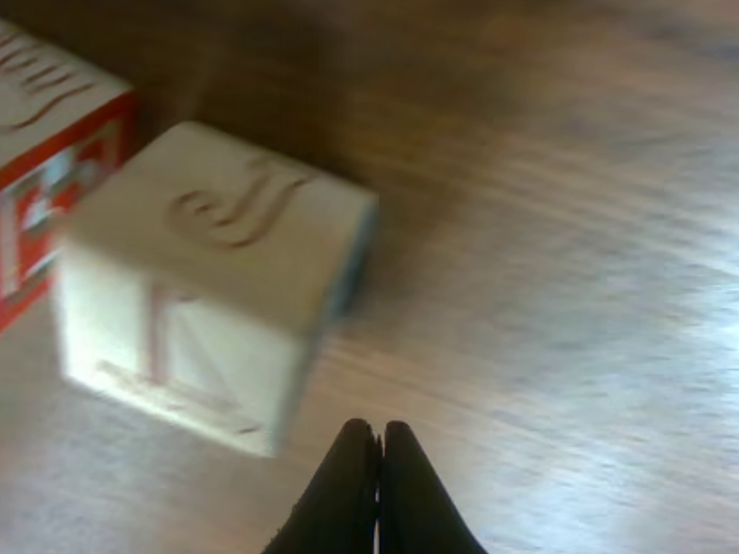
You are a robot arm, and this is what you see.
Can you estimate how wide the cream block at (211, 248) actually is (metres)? 0.03 metres
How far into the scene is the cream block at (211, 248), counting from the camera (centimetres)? 7 centimetres
